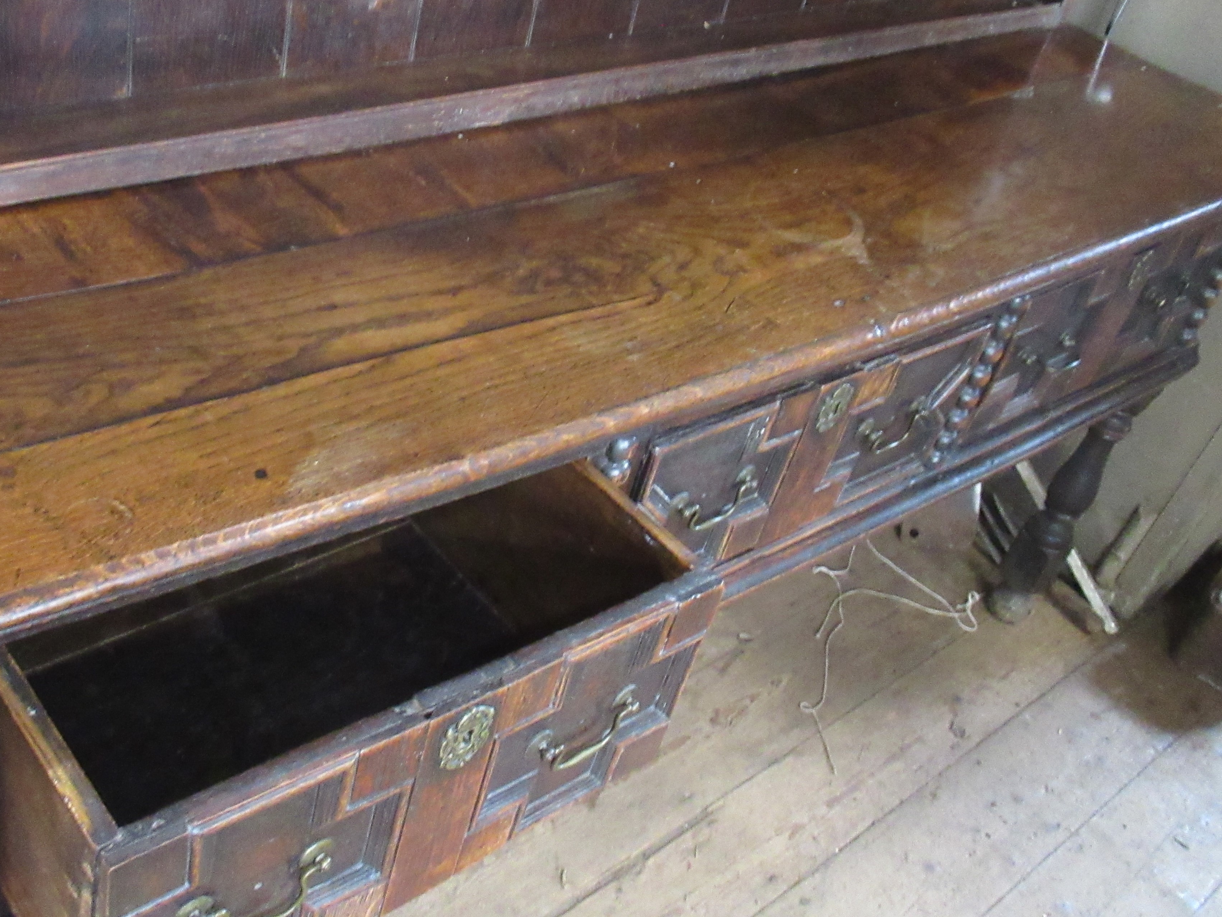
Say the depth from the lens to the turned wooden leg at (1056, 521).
About 284.3 cm from the camera.

